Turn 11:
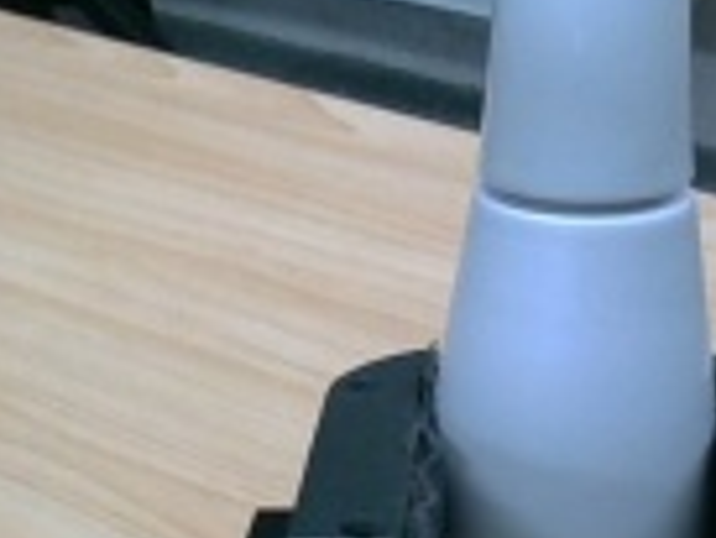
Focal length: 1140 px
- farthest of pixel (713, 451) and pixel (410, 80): Pixel (410, 80)
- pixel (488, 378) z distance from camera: 8.6 centimetres
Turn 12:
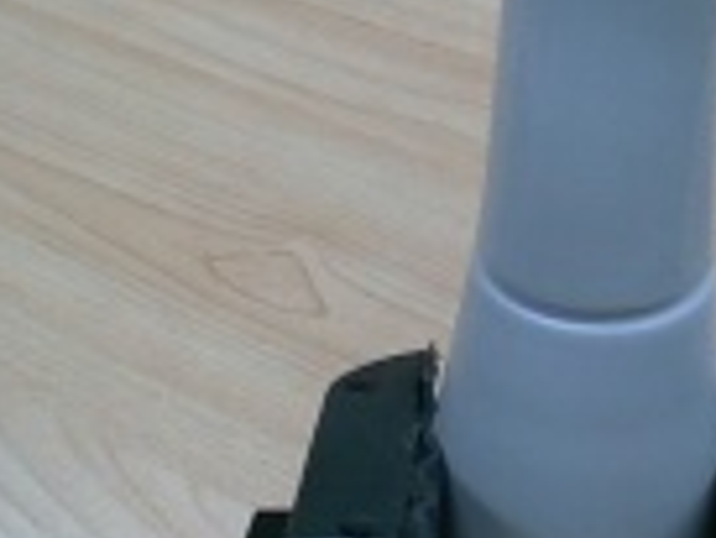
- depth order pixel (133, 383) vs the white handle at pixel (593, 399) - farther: Pixel (133, 383)
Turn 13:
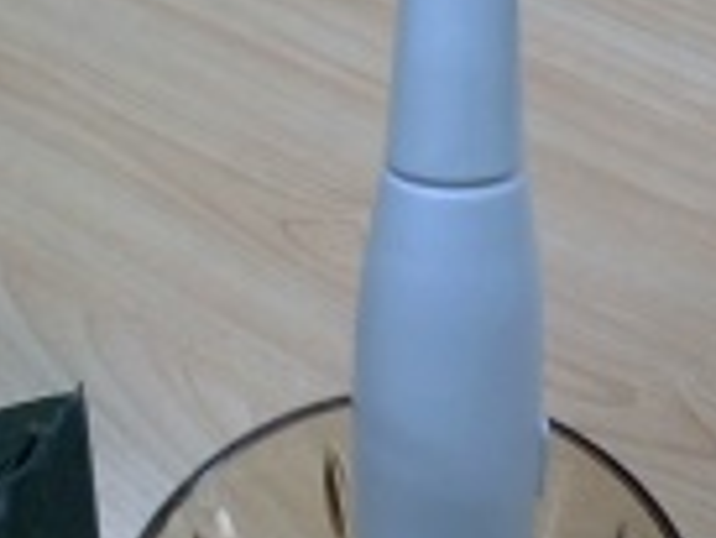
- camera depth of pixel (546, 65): 33.9 centimetres
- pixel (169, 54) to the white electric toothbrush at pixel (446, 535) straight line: 24.6 centimetres
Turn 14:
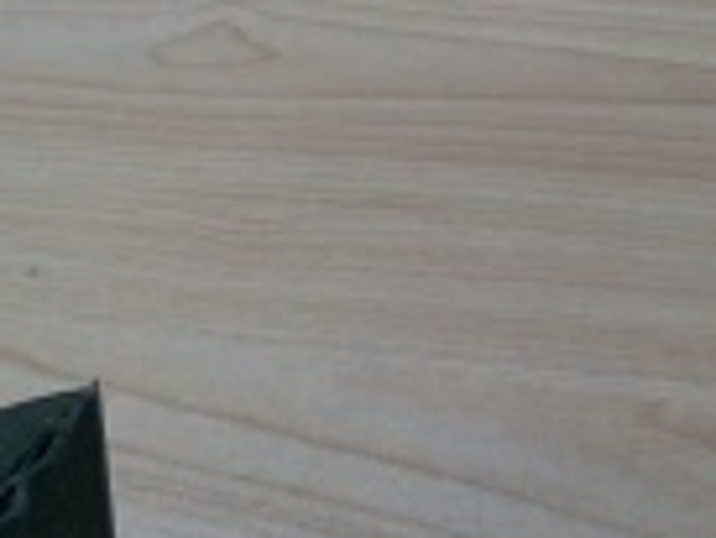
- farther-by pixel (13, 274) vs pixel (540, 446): 3.2 centimetres
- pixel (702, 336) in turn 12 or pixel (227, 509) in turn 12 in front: Pixel (702, 336) in turn 12
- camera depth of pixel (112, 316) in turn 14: 16.4 centimetres
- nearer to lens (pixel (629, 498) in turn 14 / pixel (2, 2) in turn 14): Pixel (629, 498) in turn 14
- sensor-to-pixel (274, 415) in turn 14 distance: 14.9 centimetres
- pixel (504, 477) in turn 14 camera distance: 13.8 centimetres
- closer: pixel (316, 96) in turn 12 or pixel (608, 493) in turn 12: Pixel (608, 493) in turn 12
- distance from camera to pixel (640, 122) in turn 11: 8.1 centimetres
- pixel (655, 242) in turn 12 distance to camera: 7.7 centimetres
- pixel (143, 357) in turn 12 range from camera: 25.2 centimetres
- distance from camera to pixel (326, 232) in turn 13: 30.7 centimetres
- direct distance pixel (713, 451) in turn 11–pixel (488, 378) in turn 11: 2.0 centimetres
